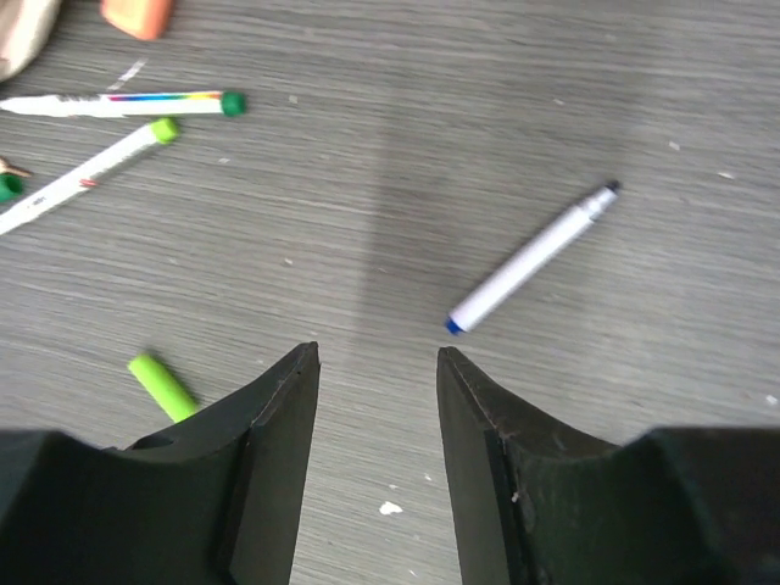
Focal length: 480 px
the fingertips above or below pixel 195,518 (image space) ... above
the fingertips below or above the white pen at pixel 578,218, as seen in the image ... below
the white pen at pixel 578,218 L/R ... right
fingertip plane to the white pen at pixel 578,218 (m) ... 0.060
